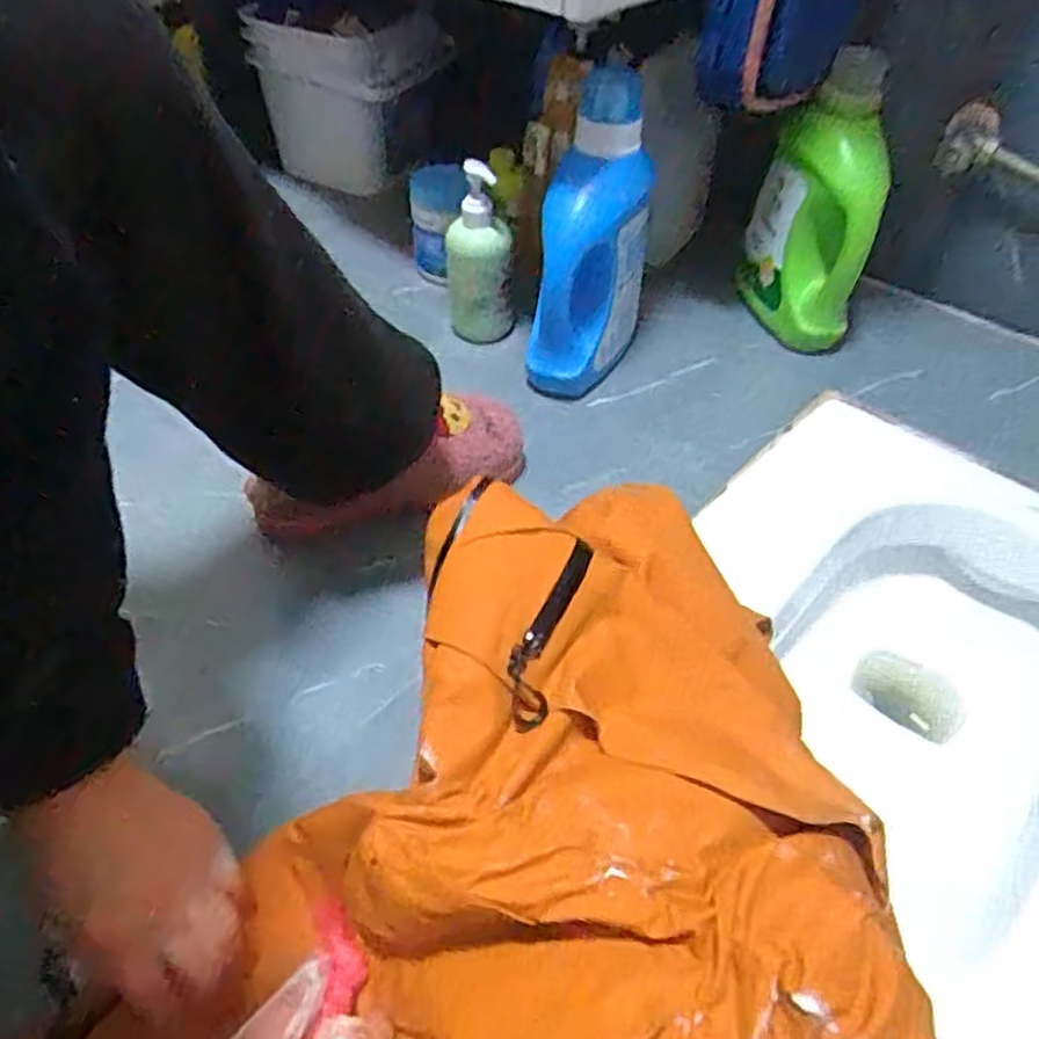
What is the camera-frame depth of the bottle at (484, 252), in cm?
85.1
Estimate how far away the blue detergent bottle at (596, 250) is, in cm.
79.4
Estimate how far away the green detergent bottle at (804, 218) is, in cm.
86.1
